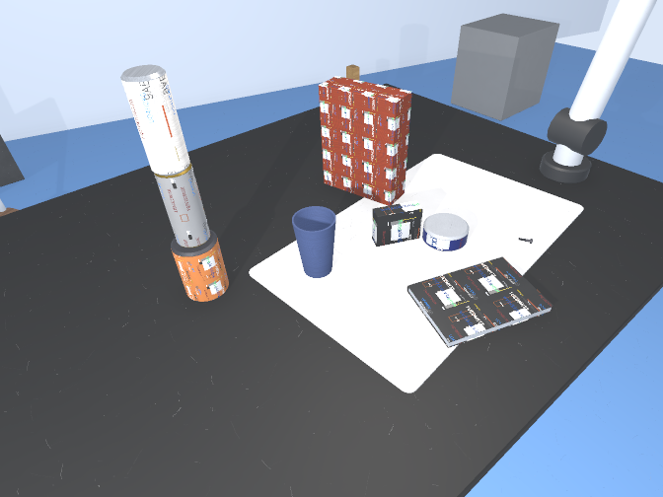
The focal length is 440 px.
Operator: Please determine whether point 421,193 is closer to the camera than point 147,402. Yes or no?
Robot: no
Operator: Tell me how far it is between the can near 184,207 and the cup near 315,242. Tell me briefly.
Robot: That's roughly 209 mm.
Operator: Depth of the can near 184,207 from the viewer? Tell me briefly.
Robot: Looks like 652 mm.
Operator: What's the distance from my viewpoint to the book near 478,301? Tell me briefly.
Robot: Maybe 717 mm.
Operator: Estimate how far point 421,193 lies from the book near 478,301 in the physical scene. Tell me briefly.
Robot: It comes to 345 mm.
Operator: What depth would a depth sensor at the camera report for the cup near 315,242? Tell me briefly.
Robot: Close to 730 mm.
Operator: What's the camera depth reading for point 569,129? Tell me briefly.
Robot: The camera is 947 mm from point 569,129.
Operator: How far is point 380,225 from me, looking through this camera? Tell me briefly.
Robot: Roughly 822 mm.
